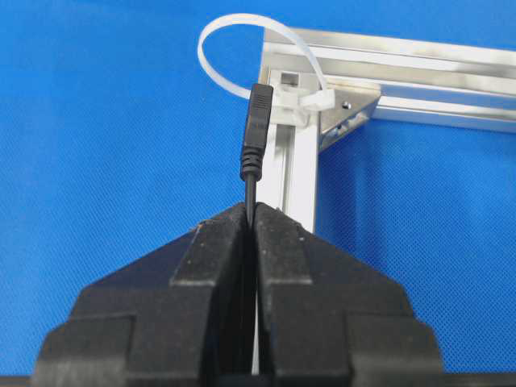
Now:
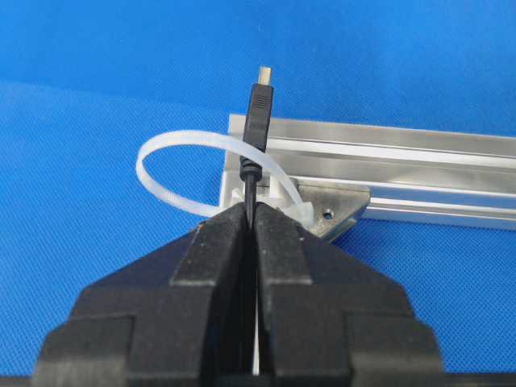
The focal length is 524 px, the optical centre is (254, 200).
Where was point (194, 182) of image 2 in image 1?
hidden
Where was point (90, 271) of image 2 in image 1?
[146, 153]
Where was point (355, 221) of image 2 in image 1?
[367, 118]
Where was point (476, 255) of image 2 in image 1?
[469, 151]
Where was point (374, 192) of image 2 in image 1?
[384, 90]
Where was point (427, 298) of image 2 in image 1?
[426, 182]
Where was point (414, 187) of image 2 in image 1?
[417, 85]
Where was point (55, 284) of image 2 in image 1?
[118, 162]
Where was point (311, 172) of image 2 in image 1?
[333, 71]
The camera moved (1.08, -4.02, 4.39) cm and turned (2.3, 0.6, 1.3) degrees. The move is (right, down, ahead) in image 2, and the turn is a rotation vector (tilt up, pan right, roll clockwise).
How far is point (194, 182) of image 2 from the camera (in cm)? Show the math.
In image 1: hidden, so can't triangulate
Depth ≈ 23.6 cm
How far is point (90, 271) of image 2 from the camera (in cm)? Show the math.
In image 1: (146, 153)
Lens distortion: small
Corrected for the turn = (146, 153) rotated by (-2.3, -0.6, -1.3) degrees = (140, 177)
Disparity in y = 177 − 271 = -94 px
Pixels from centre = 177 − 200 = -23 px
Depth = (focal length × move down − pixels from centre × move ahead) / disparity = (524 × (-4.02) − (-23) × 4.39) / (-94) = (-2106.48 − (-100.97)) / (-94) = -2005.51 / (-94) = 21.3 cm
